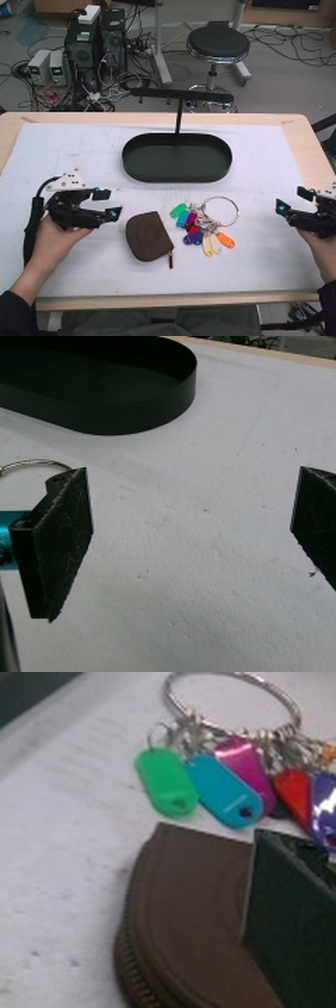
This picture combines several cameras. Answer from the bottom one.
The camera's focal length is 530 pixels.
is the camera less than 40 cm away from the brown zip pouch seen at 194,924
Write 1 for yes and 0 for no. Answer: 1
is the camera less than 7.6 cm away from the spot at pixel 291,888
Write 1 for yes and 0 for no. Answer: 0
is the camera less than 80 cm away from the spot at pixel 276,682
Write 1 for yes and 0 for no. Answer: 1
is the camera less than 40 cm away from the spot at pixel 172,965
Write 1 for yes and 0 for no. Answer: 1
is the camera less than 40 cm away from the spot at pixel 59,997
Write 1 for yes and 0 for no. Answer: 1
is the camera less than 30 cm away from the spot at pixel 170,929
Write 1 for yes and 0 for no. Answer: 1
